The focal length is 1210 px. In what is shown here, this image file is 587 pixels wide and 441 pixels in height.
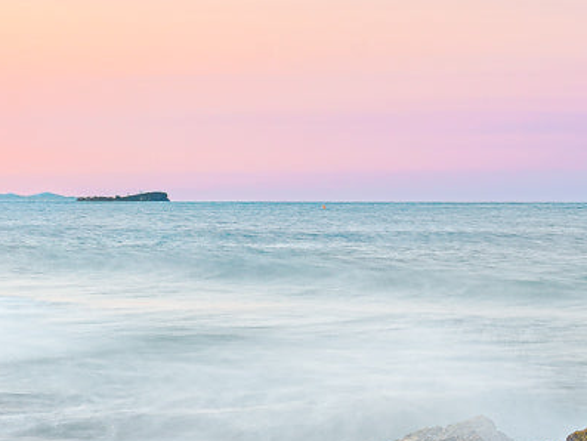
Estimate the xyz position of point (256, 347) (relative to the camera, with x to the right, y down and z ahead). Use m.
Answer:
(-0.71, 2.33, 22.60)

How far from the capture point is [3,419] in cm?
1410

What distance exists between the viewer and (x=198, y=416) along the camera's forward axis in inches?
599

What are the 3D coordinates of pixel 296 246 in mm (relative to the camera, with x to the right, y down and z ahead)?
(75, 1240, 59064)

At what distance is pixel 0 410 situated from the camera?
14.8 meters

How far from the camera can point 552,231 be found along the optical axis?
271 feet

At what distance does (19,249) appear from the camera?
55022 mm

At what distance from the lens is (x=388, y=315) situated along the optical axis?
28509 mm

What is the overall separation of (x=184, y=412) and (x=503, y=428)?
392 cm

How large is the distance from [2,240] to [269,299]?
117 ft

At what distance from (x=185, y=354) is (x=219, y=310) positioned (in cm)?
799

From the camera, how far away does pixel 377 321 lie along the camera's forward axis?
89.3 ft

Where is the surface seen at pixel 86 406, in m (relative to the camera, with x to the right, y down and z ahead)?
(-2.71, 2.43, 15.77)

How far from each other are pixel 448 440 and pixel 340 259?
36719mm

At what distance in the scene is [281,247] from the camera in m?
57.3

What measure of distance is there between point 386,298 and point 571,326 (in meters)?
7.33

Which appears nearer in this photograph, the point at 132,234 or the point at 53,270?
the point at 53,270

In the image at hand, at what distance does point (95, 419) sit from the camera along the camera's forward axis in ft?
48.5

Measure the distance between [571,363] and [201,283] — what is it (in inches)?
713
